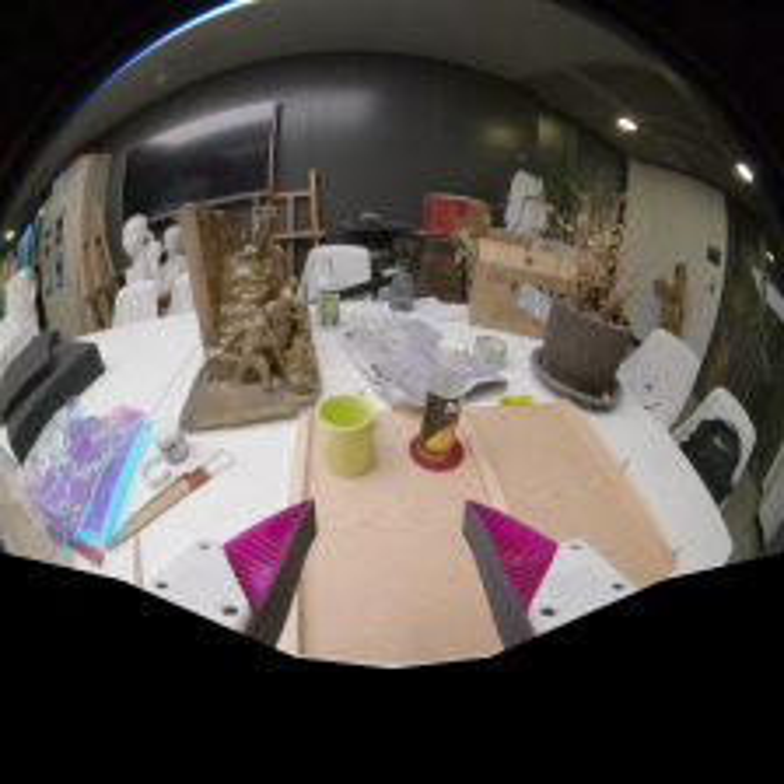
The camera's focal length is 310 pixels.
If this photo were flipped left to right, which half would the part of the grey tub-shaped container at (582, 351) appear in, left or right?
left

If someone blew on the grey tub-shaped container at (582, 351) from the side facing the middle of the photo, which way would it drift in the image, right or left?
right

